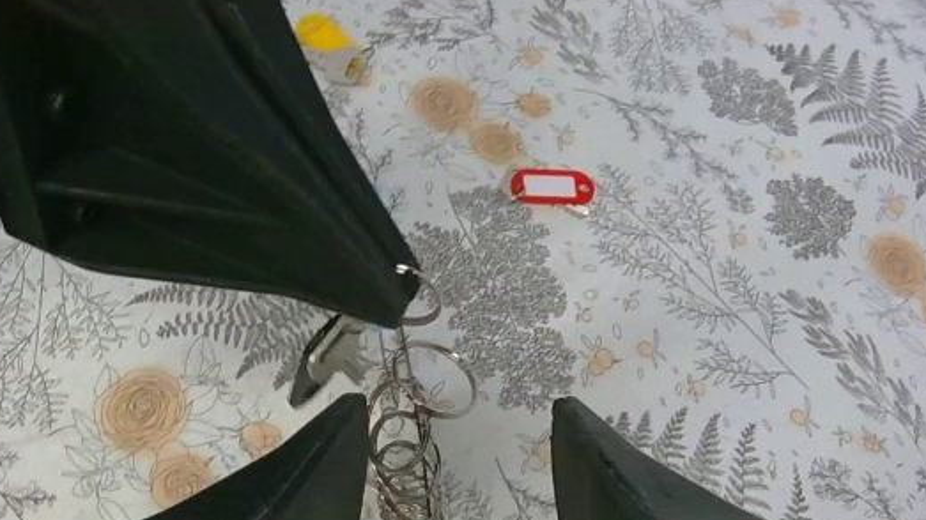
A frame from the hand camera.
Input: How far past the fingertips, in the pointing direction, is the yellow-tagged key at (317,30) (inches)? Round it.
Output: about 13 in
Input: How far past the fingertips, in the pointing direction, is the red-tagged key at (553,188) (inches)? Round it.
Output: about 9 in
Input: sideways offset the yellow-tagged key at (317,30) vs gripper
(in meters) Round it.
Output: left by 0.09 m
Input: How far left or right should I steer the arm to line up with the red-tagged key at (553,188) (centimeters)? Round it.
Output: right by 5 cm
